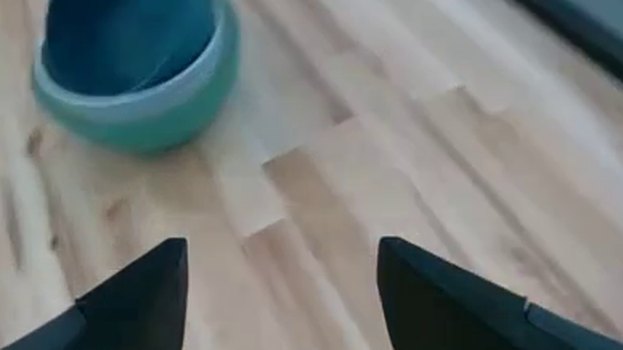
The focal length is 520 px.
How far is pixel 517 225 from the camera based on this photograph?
1.165 feet

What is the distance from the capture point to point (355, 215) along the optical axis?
364 mm

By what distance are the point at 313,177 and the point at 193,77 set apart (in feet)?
0.366

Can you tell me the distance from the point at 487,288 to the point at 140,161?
1.167 ft

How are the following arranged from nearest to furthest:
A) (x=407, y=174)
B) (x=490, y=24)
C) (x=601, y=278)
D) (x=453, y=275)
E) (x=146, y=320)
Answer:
(x=146, y=320), (x=453, y=275), (x=601, y=278), (x=407, y=174), (x=490, y=24)

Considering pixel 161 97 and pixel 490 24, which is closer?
pixel 161 97

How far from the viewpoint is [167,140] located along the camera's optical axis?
1.189 ft

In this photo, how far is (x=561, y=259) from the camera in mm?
341

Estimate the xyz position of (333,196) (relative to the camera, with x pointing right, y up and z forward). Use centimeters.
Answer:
(1.4, -1.5, 37.4)

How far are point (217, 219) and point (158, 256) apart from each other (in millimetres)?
281

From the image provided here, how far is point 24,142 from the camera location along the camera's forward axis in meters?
0.419

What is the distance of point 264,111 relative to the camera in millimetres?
422

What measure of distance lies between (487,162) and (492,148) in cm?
1.4

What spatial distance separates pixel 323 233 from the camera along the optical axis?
0.358 meters

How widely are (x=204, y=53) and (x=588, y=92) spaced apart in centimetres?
28.1

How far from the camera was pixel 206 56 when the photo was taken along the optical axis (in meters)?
0.356

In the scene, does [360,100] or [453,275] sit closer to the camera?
[453,275]

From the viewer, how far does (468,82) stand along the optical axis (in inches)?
16.71

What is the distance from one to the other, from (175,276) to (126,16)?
1.212 ft

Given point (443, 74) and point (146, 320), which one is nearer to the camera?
point (146, 320)

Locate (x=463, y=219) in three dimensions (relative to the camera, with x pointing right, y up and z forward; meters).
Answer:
(0.098, -0.029, 0.360)

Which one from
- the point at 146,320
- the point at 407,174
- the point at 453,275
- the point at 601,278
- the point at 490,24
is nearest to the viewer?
the point at 146,320

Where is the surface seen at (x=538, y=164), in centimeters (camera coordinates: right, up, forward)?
(15.2, 0.7, 38.0)
